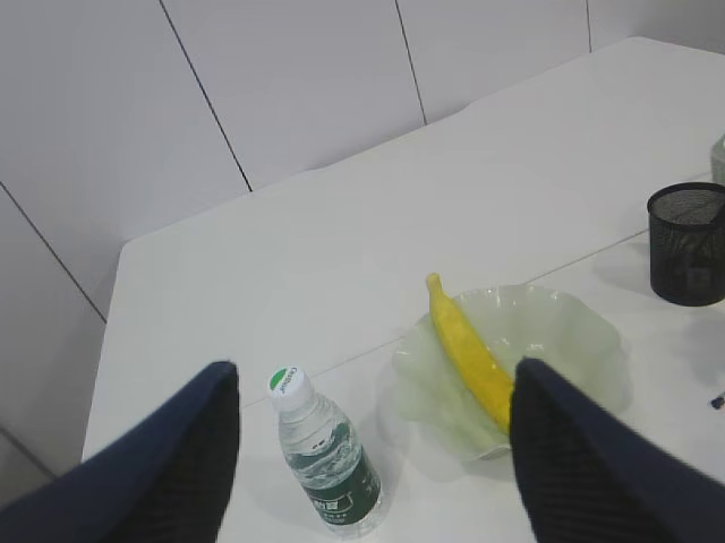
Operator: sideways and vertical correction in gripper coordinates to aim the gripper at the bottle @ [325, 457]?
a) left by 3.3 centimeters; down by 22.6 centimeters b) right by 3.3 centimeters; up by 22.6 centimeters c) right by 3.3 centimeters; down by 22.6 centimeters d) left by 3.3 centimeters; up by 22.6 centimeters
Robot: a
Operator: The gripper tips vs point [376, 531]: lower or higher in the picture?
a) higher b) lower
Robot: a
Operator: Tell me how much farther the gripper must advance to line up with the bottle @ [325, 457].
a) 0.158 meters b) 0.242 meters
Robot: b
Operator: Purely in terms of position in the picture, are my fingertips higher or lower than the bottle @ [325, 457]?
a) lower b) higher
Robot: b
